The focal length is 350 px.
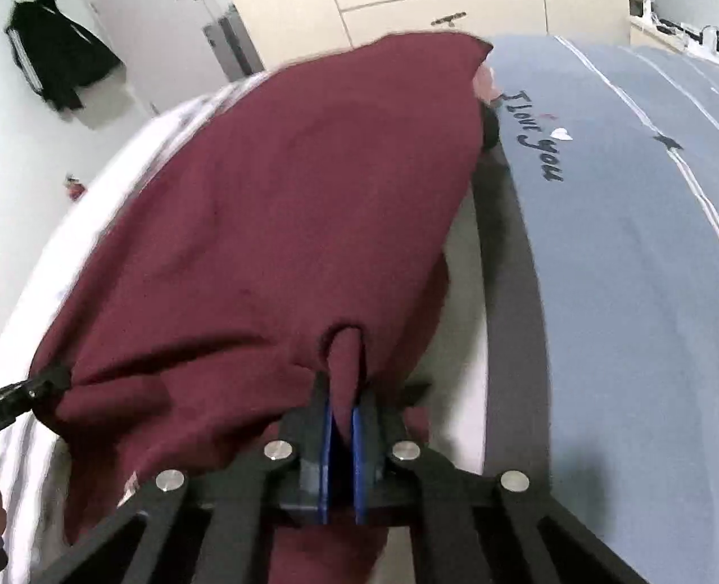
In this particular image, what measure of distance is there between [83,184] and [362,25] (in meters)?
1.824

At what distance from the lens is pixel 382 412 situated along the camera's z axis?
0.315 feet

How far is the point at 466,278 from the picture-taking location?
0.780ft

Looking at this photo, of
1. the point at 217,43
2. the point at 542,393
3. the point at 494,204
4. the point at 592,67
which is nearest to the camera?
the point at 542,393

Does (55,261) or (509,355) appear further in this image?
(55,261)

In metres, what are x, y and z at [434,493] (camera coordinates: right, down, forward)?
(0.016, 0.043, 0.065)

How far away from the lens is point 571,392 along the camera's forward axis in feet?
0.562

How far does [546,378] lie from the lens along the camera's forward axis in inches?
7.11

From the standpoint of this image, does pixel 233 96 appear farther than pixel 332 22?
No

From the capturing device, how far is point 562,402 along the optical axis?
0.557 ft

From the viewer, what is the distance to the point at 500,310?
21.5 cm

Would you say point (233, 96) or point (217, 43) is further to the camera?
point (217, 43)

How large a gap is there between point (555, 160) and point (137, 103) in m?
2.685

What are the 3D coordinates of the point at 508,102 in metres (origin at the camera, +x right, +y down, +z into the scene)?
(0.192, -0.239, 0.371)

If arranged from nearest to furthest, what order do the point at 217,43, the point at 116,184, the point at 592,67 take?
1. the point at 592,67
2. the point at 116,184
3. the point at 217,43

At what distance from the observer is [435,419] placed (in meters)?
0.187

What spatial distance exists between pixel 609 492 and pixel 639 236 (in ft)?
0.648

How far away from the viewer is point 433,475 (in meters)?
0.071

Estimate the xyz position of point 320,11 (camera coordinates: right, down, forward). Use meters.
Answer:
(-0.137, -1.095, 1.040)

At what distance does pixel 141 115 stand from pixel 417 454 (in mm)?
2777

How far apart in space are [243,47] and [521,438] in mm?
1767

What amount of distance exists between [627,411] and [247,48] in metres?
1.778

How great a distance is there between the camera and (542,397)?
0.574ft
